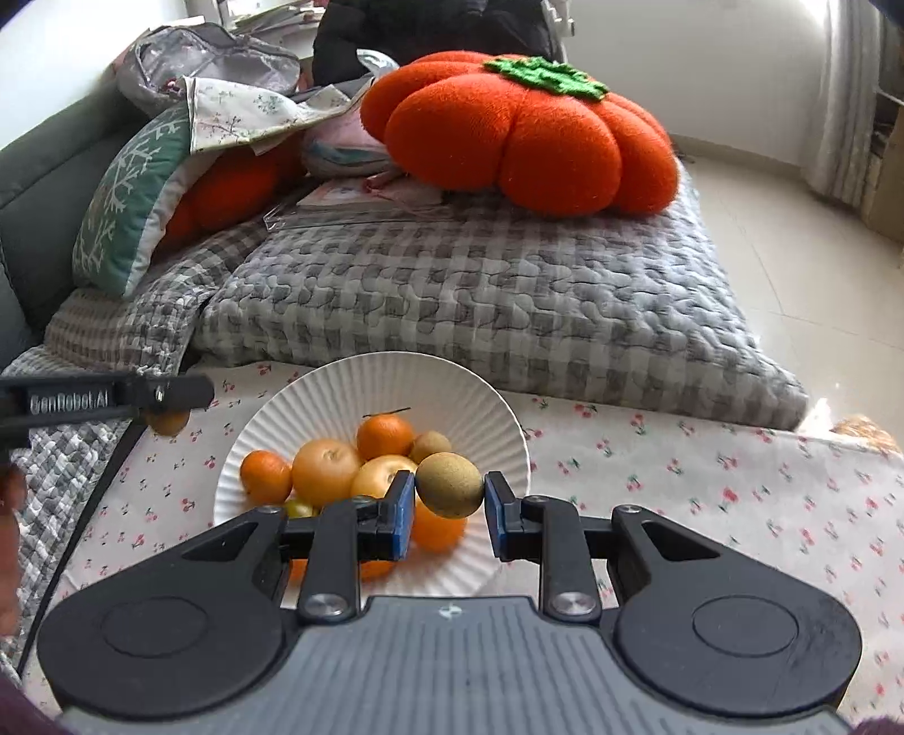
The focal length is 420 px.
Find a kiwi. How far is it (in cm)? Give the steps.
Position in the image: (447, 480)
Edges: (449, 452), (449, 518)
Size in the image = 518 - 452 = 66 px
Real size ~ 2.2 cm
Depth = focal length * real size / size in the image = 420 * 2.2 / 66 = 14.0 cm
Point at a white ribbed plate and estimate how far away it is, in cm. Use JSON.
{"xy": [325, 404], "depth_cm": 31.2}
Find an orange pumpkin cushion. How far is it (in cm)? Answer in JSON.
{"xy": [466, 121], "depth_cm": 31.4}
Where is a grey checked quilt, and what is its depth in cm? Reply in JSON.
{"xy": [600, 310], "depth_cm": 30.0}
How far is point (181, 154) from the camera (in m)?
0.41
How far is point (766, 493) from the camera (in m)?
0.23
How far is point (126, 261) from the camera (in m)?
0.40
